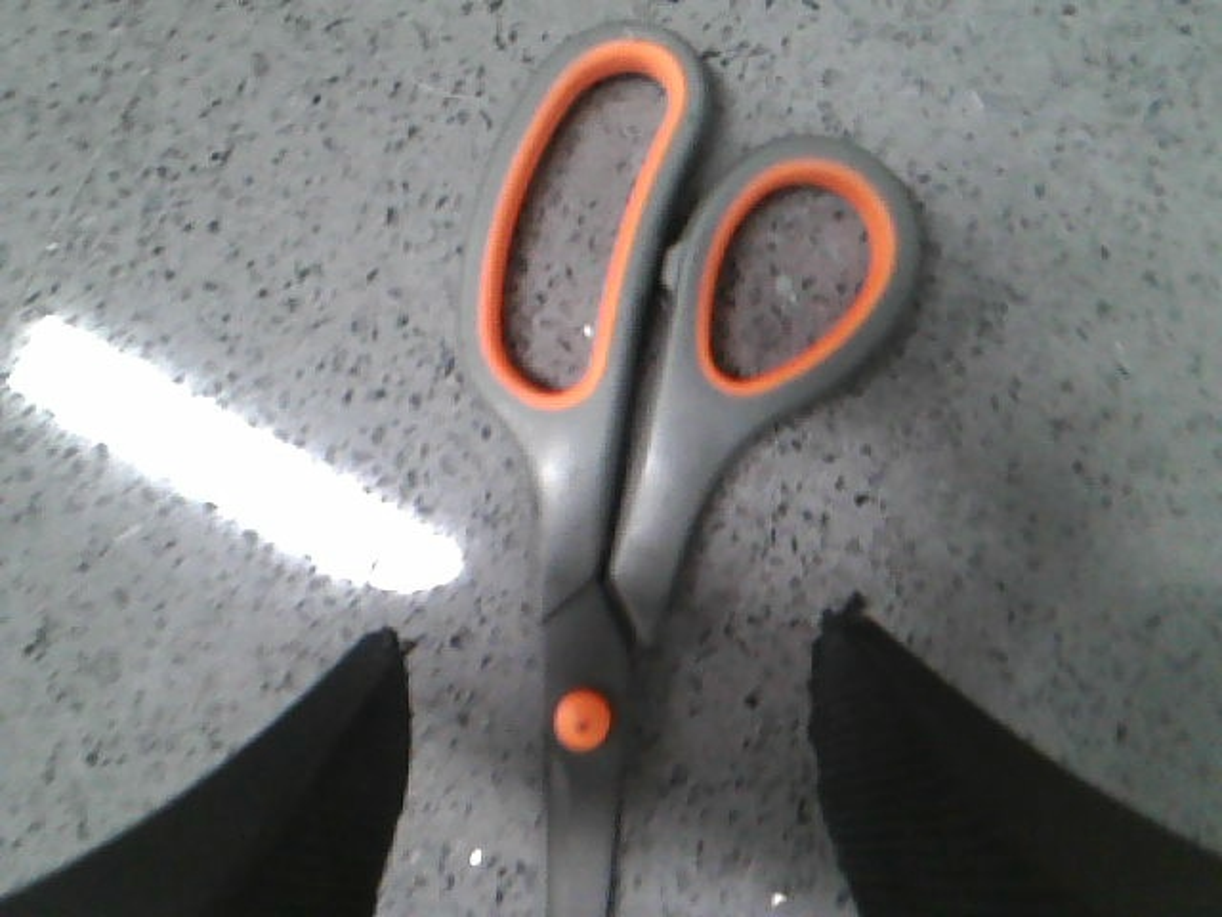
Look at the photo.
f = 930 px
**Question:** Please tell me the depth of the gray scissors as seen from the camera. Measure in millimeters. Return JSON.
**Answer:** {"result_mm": 166}

